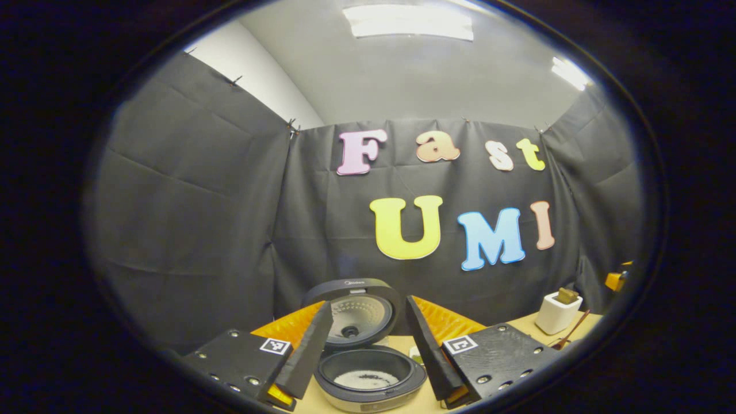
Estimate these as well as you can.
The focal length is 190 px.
Query: Determine whether pixel x=341, y=246 is positioned at a distance of less than 37 cm from the camera.
Result: No.
Query: Please compare pixel x=331, y=270 and pixel x=348, y=187 and say which is nearer to the camera.
Result: Pixel x=331, y=270, I think.
Query: What's the depth to pixel x=344, y=212?
Result: Estimated at 93.4 cm.
